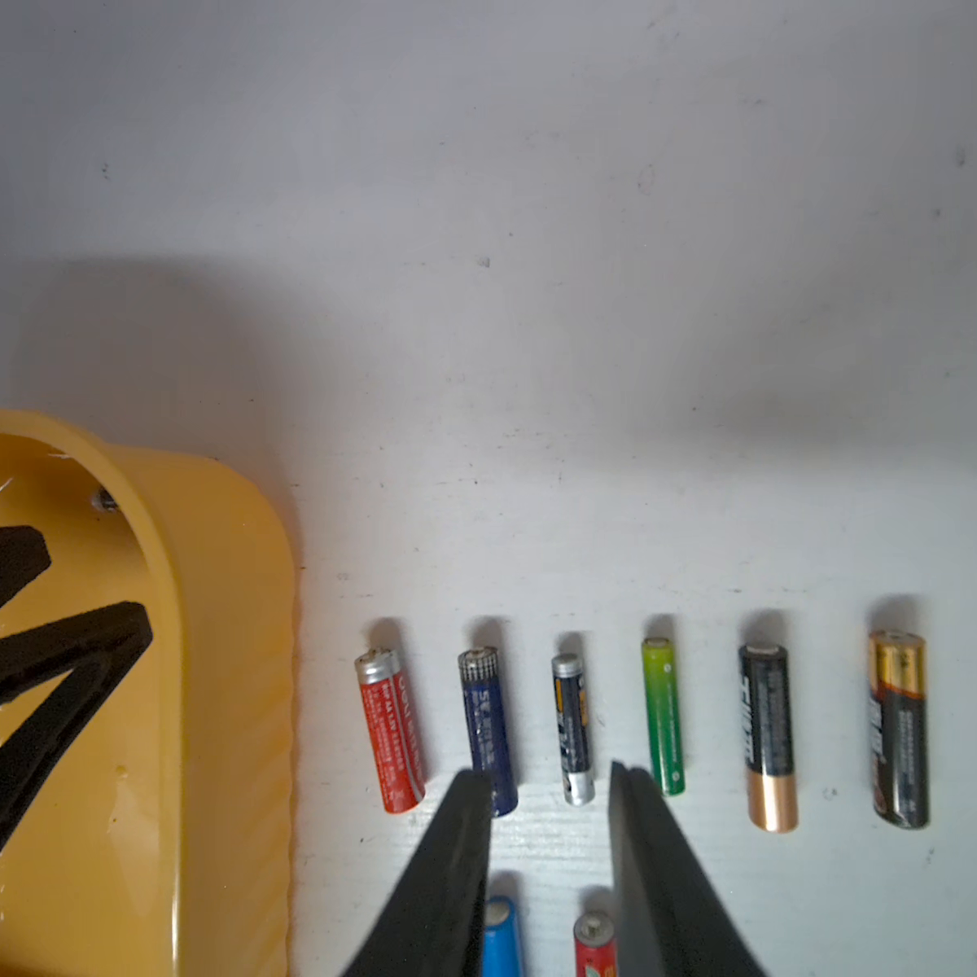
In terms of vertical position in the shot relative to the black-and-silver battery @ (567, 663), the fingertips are further down.
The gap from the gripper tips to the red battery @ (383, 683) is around 9.5 cm.
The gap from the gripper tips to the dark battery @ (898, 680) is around 11.2 cm.
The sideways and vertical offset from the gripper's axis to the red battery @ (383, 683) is 5.2 cm left and 4.3 cm down.
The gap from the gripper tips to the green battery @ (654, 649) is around 7.7 cm.
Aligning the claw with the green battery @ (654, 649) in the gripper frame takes 3.3 cm right and 2.6 cm down.
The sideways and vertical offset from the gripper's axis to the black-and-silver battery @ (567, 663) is 0.7 cm right and 3.3 cm down.
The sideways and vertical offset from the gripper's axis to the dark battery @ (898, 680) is 9.7 cm right and 2.4 cm down.
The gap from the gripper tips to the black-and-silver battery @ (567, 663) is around 7.4 cm.
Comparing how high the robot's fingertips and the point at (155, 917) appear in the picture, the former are higher.
